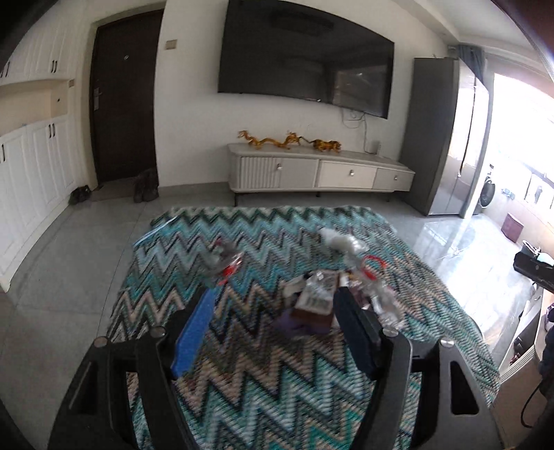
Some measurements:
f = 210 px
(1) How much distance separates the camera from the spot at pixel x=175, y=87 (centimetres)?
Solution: About 115.9 cm.
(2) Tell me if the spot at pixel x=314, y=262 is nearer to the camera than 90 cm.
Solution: Yes.
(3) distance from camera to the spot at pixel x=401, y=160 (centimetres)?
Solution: About 200.8 cm.
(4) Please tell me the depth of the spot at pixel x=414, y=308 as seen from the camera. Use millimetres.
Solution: About 291 mm.
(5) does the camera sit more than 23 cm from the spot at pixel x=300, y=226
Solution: Yes.
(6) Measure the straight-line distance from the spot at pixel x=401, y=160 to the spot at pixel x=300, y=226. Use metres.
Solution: About 2.225 m.
